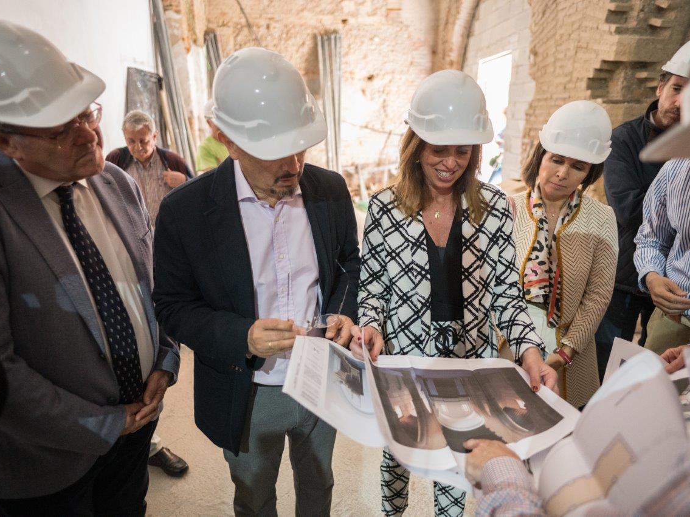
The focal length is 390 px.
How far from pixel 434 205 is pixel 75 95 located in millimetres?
1226

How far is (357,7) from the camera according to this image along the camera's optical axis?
8.76 metres

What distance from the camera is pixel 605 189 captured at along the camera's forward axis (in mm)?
2546

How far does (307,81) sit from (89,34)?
5757 millimetres

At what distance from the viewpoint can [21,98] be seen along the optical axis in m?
1.04

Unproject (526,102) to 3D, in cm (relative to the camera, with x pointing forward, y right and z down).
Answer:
(589, 278, -238)

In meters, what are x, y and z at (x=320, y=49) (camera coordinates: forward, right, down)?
(8.73, -0.54, -4.63)

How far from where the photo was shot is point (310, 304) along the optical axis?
4.82ft

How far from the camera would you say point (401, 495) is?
173 centimetres

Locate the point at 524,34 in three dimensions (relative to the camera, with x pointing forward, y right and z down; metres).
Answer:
(6.03, 2.82, -3.50)

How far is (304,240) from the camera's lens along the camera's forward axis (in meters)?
1.45

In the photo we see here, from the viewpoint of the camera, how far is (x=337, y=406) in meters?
0.99

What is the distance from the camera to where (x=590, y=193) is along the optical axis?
3868mm

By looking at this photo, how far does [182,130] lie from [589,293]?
6490mm

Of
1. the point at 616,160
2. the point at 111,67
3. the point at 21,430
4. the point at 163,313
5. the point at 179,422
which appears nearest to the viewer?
the point at 21,430

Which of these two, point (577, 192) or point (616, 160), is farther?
point (616, 160)

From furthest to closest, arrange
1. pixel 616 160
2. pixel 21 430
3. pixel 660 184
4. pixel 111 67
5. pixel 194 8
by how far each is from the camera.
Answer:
pixel 194 8, pixel 111 67, pixel 616 160, pixel 660 184, pixel 21 430

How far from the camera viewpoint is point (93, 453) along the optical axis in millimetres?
1210

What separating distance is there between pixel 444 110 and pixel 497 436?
1059 millimetres

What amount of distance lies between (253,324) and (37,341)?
0.59 meters

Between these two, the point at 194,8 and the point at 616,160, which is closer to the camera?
the point at 616,160

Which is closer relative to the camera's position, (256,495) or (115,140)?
(256,495)

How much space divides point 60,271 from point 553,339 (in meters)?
2.01
